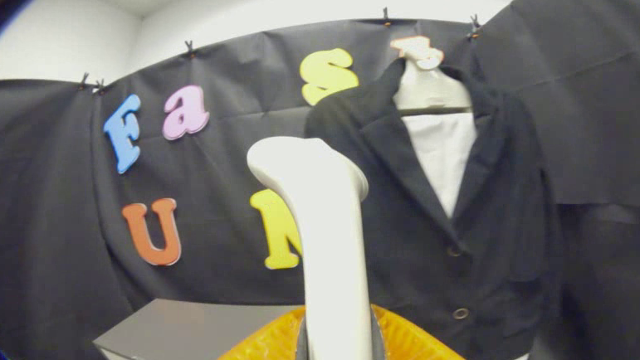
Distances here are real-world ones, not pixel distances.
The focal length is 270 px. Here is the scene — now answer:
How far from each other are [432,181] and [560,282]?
0.351m

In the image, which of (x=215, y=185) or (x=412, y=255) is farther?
(x=215, y=185)

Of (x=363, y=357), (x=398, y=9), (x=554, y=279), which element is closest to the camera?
(x=363, y=357)

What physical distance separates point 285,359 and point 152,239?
1040 mm

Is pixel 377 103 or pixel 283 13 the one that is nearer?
pixel 377 103

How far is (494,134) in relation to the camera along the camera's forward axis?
336mm

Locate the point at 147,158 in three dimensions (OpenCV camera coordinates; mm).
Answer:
(-669, -113, 873)

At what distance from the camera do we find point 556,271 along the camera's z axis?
0.983 ft

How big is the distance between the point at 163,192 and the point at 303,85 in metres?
0.659

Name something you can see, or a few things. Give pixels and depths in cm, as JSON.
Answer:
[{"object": "white garment steamer", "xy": [326, 255], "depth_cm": 11.6}, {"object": "pale mannequin torso", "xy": [429, 91], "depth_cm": 39.0}, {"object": "dark blazer", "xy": [461, 231], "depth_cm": 33.6}]

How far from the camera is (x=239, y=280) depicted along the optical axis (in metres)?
0.855

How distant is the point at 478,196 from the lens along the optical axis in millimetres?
333

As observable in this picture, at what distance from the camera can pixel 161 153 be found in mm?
871

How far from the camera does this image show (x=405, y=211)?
34.5 cm

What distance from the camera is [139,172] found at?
0.875 meters

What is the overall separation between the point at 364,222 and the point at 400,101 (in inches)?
8.75

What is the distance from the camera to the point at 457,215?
1.106 ft

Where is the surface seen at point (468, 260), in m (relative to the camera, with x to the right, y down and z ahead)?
(0.213, 0.130, 0.326)
